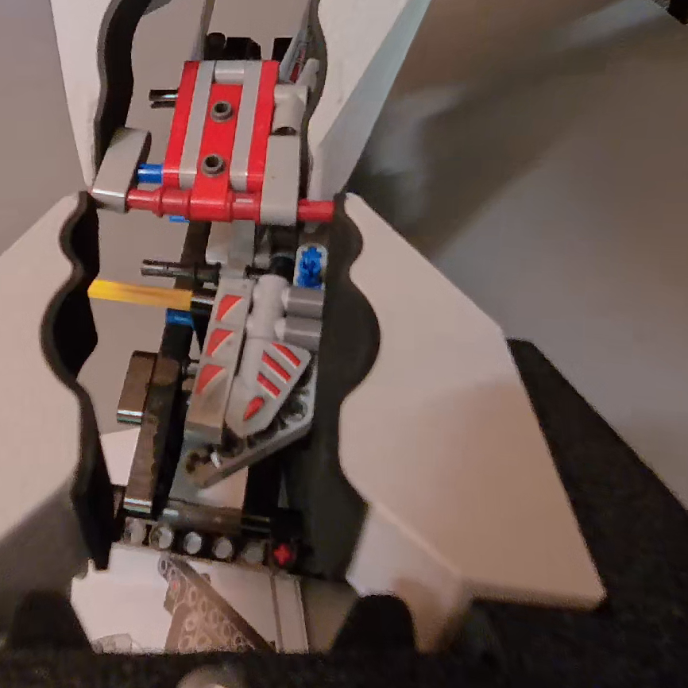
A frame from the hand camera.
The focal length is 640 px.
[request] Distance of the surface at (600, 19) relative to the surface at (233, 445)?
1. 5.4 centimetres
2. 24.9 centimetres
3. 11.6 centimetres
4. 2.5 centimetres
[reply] 2.
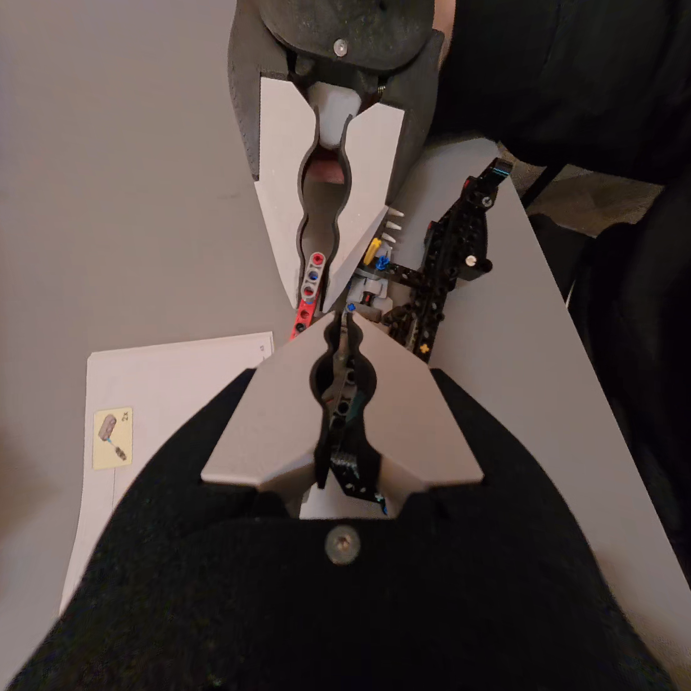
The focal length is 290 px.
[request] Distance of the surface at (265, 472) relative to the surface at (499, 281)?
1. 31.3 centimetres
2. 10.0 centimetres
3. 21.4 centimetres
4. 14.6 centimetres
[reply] 3.
